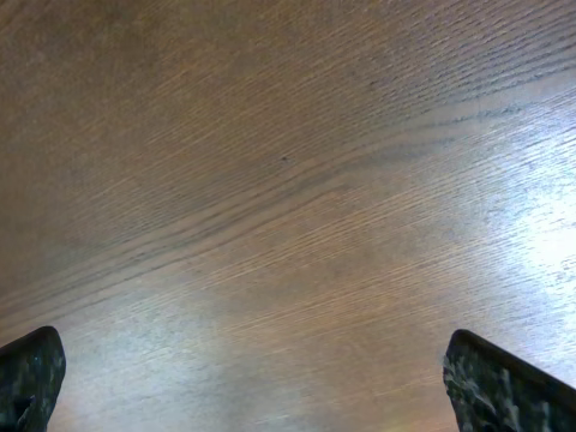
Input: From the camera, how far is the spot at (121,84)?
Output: Looks like 21.6 cm.
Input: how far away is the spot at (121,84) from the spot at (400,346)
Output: They're about 26.2 cm apart.
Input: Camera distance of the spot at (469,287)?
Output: It's 27.1 cm away.
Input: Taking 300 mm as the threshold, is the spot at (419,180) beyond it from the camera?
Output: No
